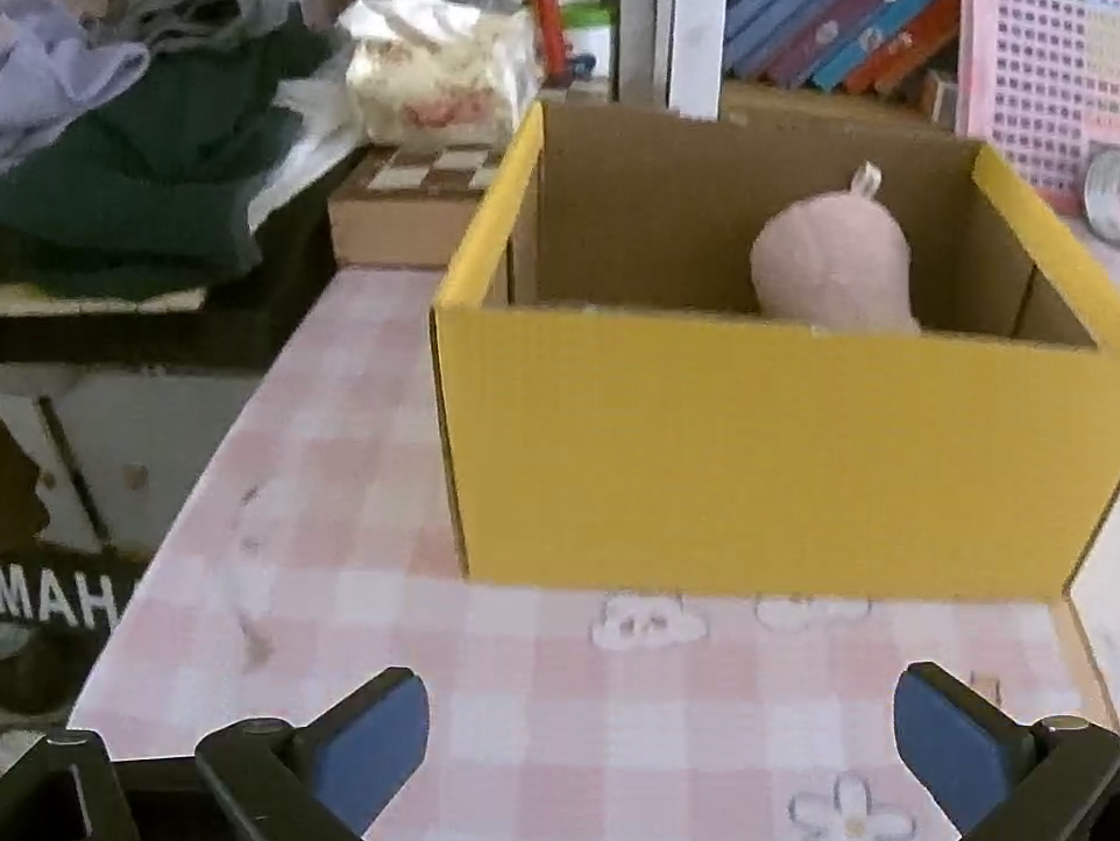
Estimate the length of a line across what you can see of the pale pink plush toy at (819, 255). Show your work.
Physical size ~ 7.7 cm
Edges: (751, 263), (908, 245)
Apparent size = sqrt((908 - 751)**2 + (263 - 245)**2) = 158 px
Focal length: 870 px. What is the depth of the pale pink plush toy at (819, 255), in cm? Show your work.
Depth = focal length * physical size / apparent size = 870 * 7.7 / 158 = 42.4 cm
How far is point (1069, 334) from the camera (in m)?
0.323
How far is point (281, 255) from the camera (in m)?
0.478
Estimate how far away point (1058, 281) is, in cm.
33.0
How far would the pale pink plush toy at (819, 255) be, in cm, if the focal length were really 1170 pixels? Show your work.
Depth = focal length * physical size / apparent size = 1170 * 7.7 / 158 = 57.0 cm
